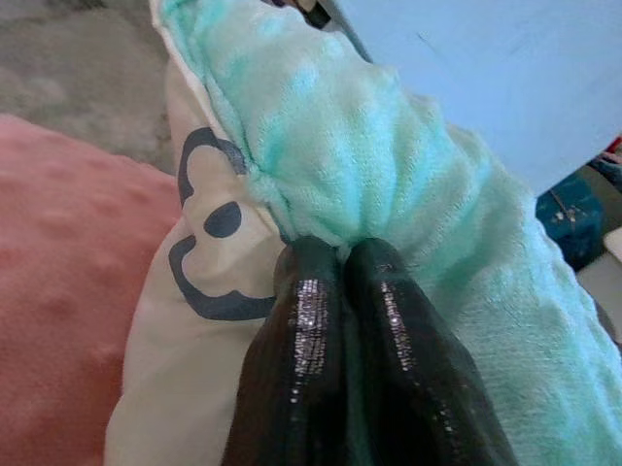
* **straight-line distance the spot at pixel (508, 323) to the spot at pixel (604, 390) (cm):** 2
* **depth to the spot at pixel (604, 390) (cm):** 9
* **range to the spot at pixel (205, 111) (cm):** 12
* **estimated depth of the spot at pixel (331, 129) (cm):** 11
